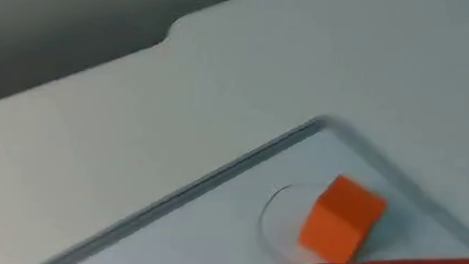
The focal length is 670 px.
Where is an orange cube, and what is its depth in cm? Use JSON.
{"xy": [345, 213], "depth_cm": 58.1}
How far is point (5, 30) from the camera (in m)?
0.694
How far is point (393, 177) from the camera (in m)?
0.690
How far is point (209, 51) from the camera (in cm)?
77.5
